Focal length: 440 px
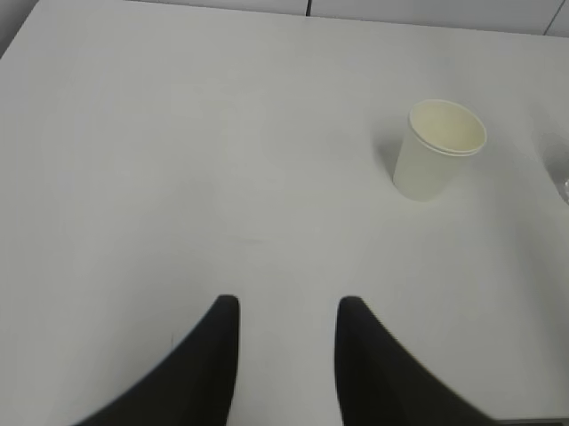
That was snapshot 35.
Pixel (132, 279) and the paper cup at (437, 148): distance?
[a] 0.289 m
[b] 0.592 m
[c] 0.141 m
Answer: [a]
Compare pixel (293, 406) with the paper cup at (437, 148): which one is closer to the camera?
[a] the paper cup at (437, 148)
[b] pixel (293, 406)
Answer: [b]
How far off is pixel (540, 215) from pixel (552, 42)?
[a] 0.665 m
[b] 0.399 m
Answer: [b]
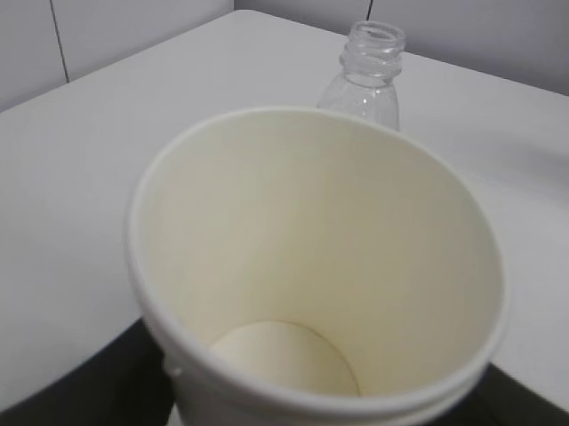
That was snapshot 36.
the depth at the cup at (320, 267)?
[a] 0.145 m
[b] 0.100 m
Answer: [a]
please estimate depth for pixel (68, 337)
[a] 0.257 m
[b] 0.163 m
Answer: [a]
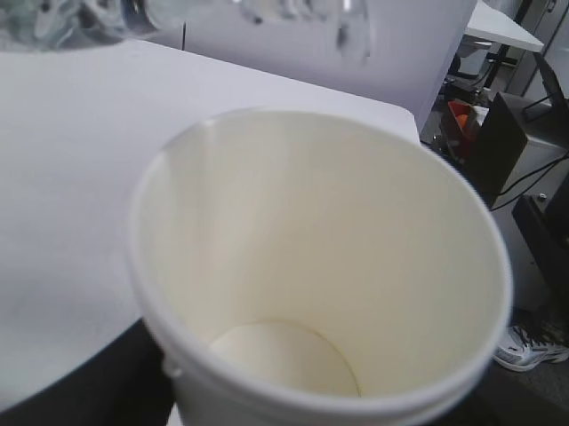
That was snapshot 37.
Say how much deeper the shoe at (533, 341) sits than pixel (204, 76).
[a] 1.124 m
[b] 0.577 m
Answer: [b]
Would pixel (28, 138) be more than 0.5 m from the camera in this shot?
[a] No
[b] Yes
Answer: [a]
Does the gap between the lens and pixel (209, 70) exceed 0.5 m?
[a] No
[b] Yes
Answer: [b]
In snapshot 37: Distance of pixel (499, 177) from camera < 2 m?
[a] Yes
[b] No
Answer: [a]
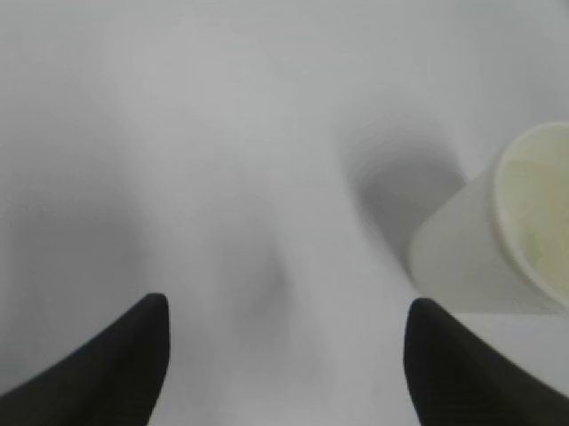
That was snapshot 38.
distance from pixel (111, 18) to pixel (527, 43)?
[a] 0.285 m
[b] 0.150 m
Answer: [a]
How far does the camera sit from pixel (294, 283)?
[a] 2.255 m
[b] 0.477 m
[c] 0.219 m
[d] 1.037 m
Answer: [c]
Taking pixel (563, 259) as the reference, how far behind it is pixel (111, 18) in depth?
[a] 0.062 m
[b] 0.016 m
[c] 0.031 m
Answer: [a]
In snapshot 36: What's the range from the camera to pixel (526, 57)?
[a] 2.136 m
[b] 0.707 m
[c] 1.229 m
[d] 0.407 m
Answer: [b]
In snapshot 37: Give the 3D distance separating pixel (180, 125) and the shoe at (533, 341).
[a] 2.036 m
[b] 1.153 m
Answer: [b]
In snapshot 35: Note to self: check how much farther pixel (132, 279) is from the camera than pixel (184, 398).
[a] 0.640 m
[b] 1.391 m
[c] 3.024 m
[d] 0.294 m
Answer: [d]
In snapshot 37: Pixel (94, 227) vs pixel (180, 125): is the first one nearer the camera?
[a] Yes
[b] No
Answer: [a]
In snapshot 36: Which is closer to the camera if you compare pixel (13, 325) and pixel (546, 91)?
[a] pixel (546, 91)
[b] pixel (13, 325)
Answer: [b]
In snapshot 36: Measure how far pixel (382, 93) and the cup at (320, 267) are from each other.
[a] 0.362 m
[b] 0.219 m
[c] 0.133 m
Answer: [c]
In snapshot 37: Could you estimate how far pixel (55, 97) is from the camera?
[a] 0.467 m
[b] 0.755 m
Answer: [a]
